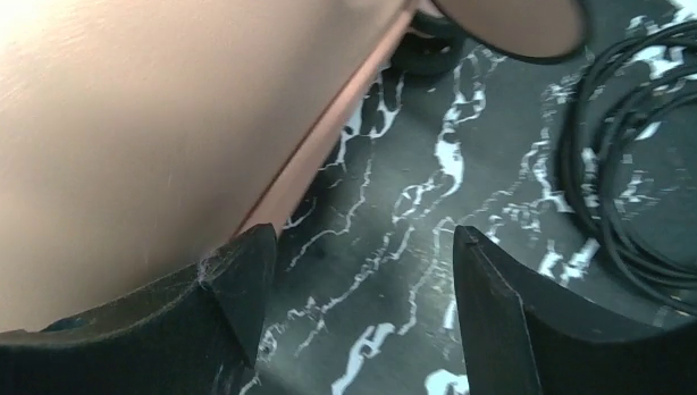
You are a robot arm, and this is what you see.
Operator: Which is farther from the spot the photo was taken from, the surface at (x=682, y=175) or the surface at (x=90, y=104)?
Robot: the surface at (x=682, y=175)
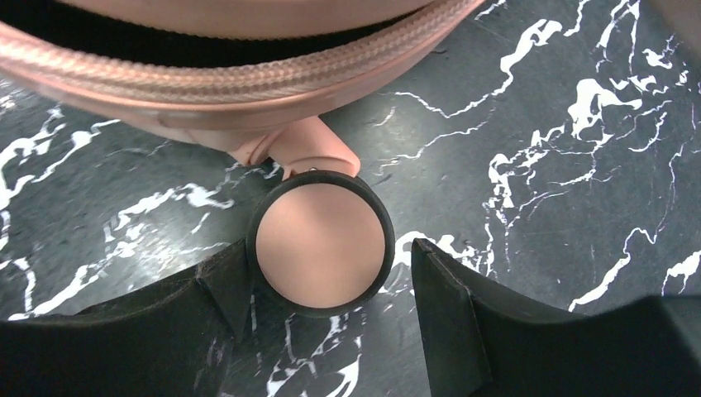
Operator: Which is farther from the spot the photo was taken from, the surface at (x=159, y=289) or the surface at (x=387, y=191)?
Robot: the surface at (x=387, y=191)
